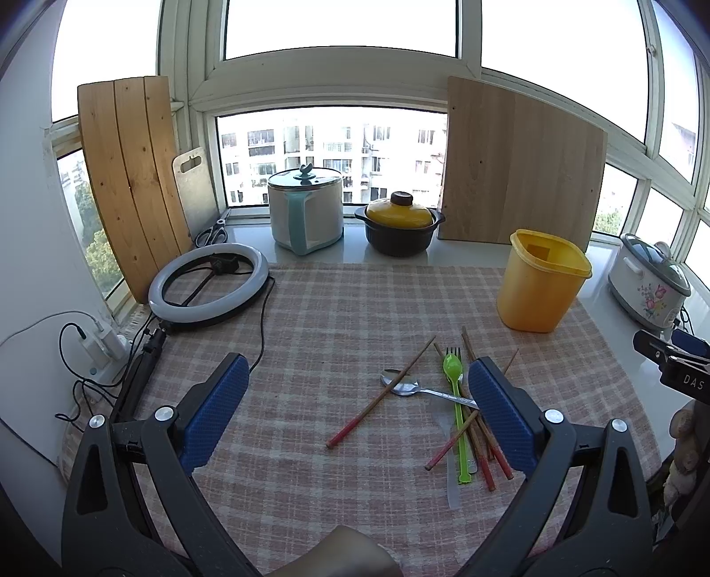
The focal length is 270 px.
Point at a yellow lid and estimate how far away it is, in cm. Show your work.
Location: (398, 211)
Edge pixels: (367, 205), (431, 213)
Span in the image = √((431 − 367)² + (213 − 205)²) = 64 px
Real span ≈ 13.9 cm
Distance from the camera = focal length × real span / span in the image = 270 × 13.9 / 64 = 58.6 cm
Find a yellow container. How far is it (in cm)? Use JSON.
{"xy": [546, 271], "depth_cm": 31.6}
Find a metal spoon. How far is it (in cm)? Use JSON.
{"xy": [408, 387], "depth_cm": 32.3}
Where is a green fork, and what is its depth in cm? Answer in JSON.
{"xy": [452, 363], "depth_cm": 32.6}
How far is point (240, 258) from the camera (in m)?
0.540
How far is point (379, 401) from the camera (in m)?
0.311
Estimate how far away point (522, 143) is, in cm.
52.6
